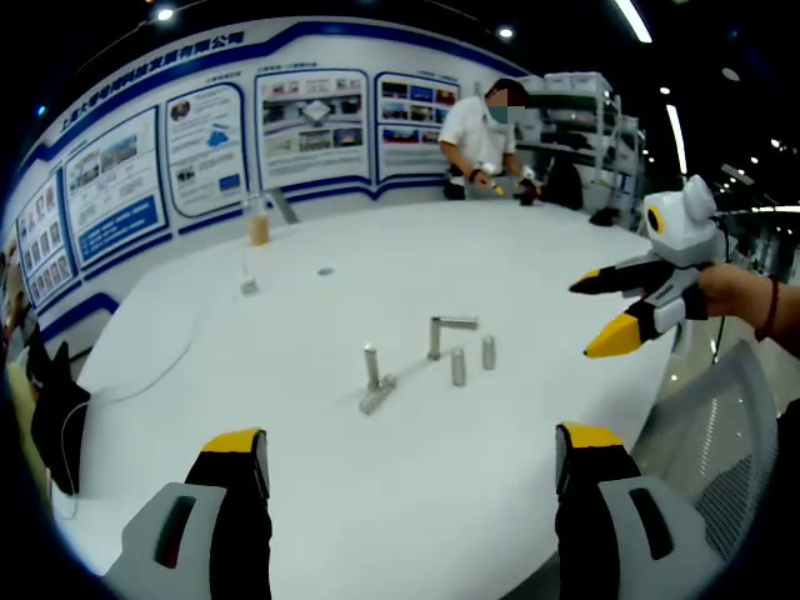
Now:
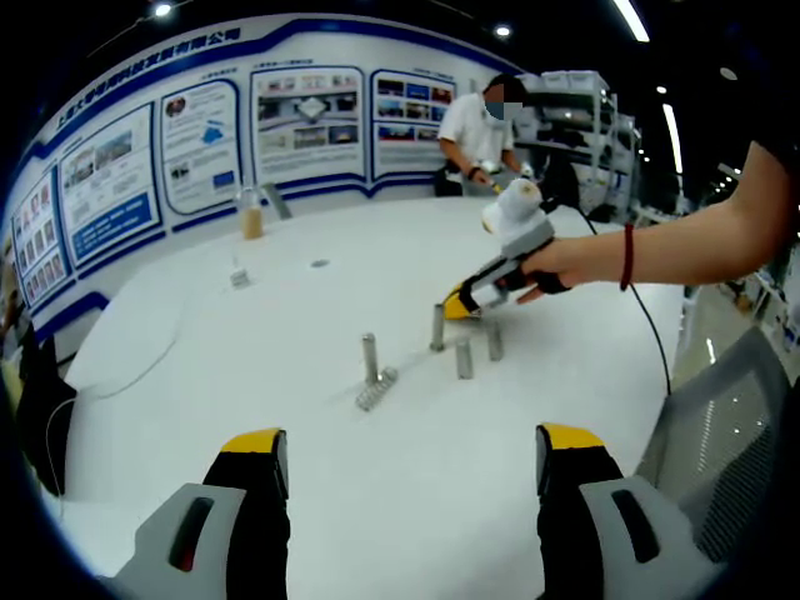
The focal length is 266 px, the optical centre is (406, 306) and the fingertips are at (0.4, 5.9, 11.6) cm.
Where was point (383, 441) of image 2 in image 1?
[382, 442]
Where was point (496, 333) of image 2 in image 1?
[491, 343]
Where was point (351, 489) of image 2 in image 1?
[353, 485]
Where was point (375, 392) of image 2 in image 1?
[377, 398]
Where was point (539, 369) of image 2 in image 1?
[530, 376]
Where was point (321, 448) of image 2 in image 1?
[326, 448]
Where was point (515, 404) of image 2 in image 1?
[508, 410]
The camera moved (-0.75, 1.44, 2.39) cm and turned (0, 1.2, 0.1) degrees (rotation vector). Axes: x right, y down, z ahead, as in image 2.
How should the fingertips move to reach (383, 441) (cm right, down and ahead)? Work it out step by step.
In image 1: (382, 442)
Lens distortion: small
Without the rotation = (382, 442) rotated by (0, -1.2, -0.1) degrees = (377, 442)
Parallax in x = 377 - 383 = -6 px, too small to triangulate
Estimated depth ≈ 20.4 cm
Right of the camera ≈ -2.0 cm
Down from the camera ≈ 11.5 cm
From the fingertips = (right, down, depth) - fingertips = (-2.0, 11.5, 20.4) - (0.4, 5.9, 11.6) = (-2.4, 5.6, 8.8) cm
Between the fingers? no
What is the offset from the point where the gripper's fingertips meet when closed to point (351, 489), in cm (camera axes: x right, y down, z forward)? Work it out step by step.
In image 1: (353, 485)
Lens distortion: too large to triangulate
Estimated depth ≈ 16.4 cm
Right of the camera ≈ -4.1 cm
Down from the camera ≈ 13.9 cm
From the fingertips = (right, down, depth) - fingertips = (-4.1, 13.9, 16.4) - (0.4, 5.9, 11.6) = (-4.5, 8.0, 4.8) cm
Between the fingers? no
